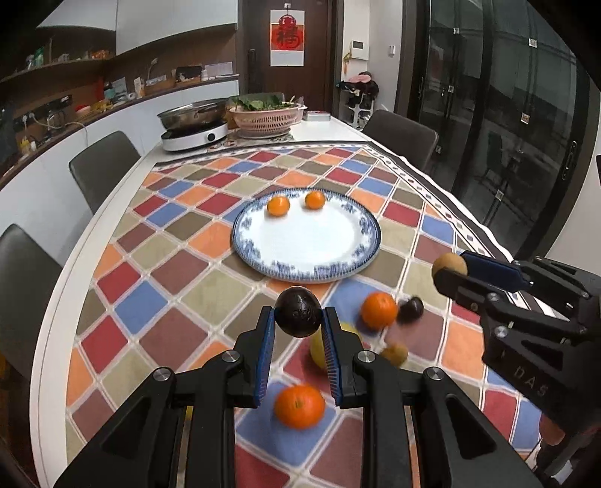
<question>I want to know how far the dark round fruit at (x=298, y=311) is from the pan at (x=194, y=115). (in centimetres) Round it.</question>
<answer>72 cm.</answer>
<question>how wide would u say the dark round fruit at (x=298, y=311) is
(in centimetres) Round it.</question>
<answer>3 cm.</answer>
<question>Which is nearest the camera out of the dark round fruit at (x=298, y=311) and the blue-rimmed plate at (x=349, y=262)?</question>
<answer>The dark round fruit.</answer>
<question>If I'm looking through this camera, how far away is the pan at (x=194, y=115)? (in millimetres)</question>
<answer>564 mm.</answer>
